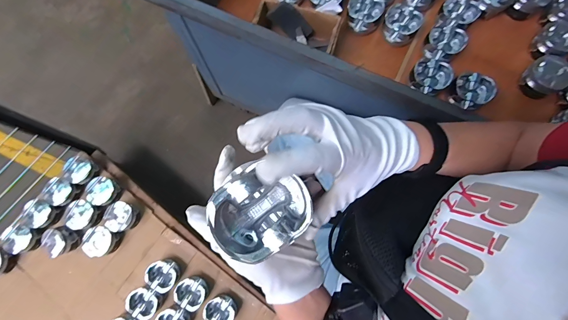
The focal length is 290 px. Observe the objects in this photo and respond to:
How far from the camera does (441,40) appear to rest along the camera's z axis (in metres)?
0.697

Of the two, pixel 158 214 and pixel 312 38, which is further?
pixel 158 214

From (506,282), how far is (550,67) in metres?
0.689

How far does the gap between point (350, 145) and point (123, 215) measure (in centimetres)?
84.6

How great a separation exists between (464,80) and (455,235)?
0.554 m

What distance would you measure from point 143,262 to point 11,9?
4.169ft

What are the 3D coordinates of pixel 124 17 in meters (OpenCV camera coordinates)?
(-0.702, -0.627, 1.282)

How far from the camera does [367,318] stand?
0.291 metres

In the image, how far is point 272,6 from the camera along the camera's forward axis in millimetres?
683

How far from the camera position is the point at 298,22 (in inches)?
27.44

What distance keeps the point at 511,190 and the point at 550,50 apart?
66.6 centimetres

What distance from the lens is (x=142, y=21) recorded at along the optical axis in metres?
1.316

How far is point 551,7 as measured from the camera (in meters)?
0.692

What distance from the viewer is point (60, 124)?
1.141 meters

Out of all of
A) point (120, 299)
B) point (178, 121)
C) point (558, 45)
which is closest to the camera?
point (558, 45)

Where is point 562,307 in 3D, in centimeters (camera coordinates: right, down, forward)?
(16.4, 8.7, 17.2)

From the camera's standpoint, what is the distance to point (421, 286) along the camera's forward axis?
24.5 centimetres

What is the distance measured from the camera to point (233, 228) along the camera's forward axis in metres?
0.263

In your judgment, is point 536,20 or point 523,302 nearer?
point 523,302

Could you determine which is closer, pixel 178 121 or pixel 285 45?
pixel 285 45

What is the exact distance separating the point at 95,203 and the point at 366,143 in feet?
2.964

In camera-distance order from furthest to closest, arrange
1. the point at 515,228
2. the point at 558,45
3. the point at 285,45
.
1. the point at 558,45
2. the point at 285,45
3. the point at 515,228

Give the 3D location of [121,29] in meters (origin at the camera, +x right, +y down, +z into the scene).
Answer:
(-0.706, -0.565, 1.266)
